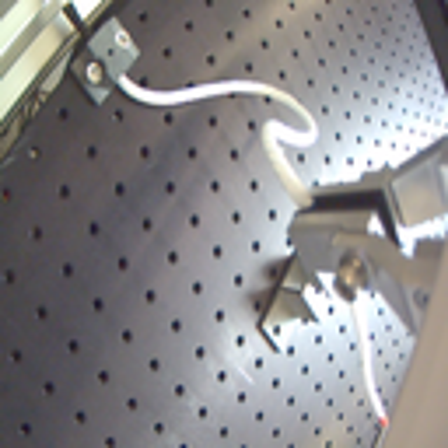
What would you say the width of the small bracket at (110, 54) is? -> Looks like 2.3 cm.
Q: distance between the small bracket at (110, 54) and the black pegboard at (145, 250)? -> roughly 9.2 cm
From this vantage point, how far off is the small bracket at (110, 54)? -> It's roughly 20.0 cm from the lens.
How far does the small bracket at (110, 54) extend at its longest? -> around 3.5 cm
